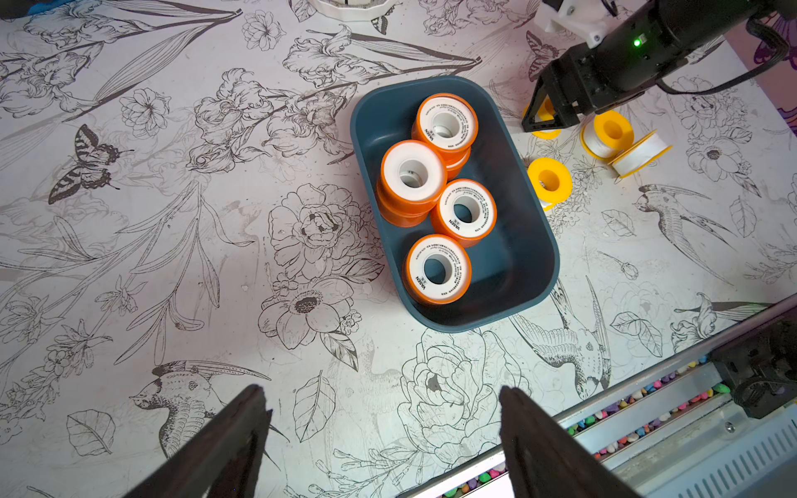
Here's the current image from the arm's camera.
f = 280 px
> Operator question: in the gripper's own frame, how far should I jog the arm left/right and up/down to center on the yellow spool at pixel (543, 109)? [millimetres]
right by 197 mm; up by 71 mm
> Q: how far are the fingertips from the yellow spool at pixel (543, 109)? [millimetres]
380 mm
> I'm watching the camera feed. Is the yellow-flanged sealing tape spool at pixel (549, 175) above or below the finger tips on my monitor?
above
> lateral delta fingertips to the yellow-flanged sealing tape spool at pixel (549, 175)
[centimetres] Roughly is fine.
right by 20 cm
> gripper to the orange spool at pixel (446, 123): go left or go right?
right
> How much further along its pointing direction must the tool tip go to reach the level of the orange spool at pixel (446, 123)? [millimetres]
288 mm
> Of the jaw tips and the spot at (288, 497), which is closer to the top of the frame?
the jaw tips
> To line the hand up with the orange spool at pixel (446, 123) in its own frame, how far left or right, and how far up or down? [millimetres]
right by 71 mm; up by 58 mm
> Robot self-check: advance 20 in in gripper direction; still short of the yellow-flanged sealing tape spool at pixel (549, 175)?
no
